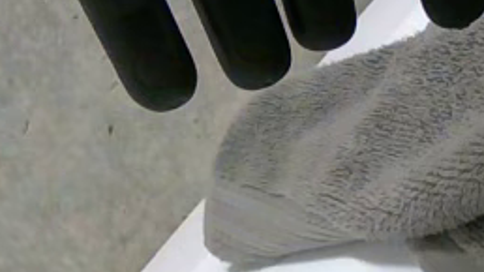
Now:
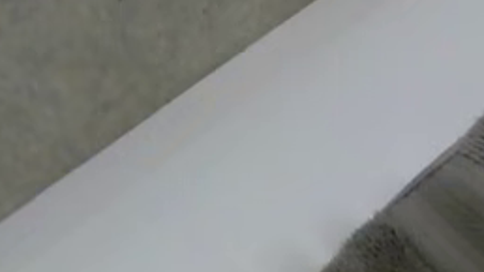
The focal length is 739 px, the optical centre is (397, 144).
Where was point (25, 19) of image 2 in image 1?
[23, 176]
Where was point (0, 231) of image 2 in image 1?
out of view
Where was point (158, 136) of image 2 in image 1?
[176, 257]
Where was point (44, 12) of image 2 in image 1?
[40, 164]
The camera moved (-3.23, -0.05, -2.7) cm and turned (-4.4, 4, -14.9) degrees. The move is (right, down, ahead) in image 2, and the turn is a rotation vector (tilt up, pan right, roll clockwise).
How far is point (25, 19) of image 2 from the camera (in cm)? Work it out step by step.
Match in image 1: (23, 176)
Lens distortion: small
With the camera's turn undone = (23, 176) rotated by (4.4, -4, 14.9) degrees = (-34, 12)
Shift in x = -34 − 25 = -59 px
Pixels from centre = -34 − 397 = -431 px
Depth = (focal length × move right − pixels from centre × move ahead) ÷ shift = (739 × (-3.23) − (-431) × (-2.7)) ÷ (-59) = (-2386.97 − 1163.7) ÷ (-59) = -3550.67 ÷ (-59) = 60.2 cm
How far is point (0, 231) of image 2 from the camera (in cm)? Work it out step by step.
Match in image 1: out of view, so can't triangulate
Depth ≈ 61.3 cm
